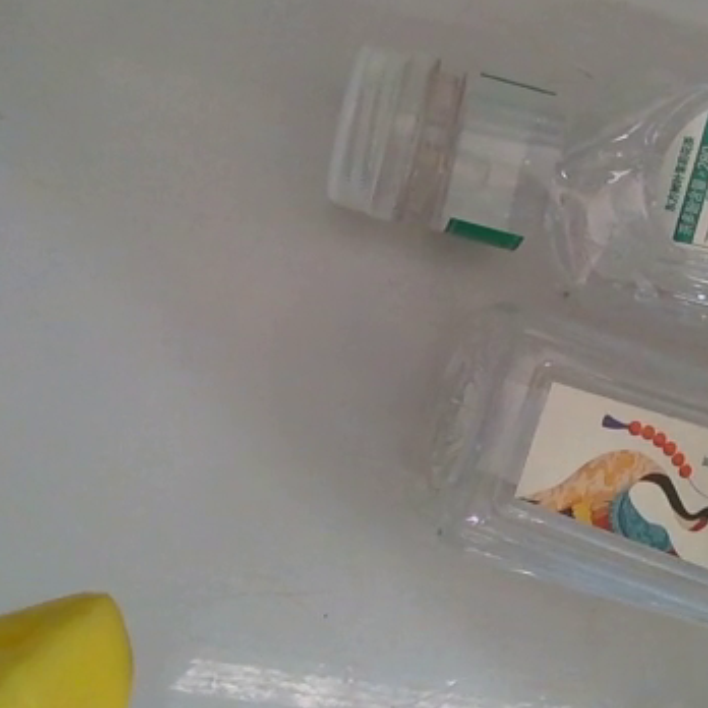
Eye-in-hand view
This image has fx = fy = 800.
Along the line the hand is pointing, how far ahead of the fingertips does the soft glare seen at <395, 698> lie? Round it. 0.09 m
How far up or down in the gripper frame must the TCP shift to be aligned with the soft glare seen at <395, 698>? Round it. 0.12 m down
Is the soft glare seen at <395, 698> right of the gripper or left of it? left
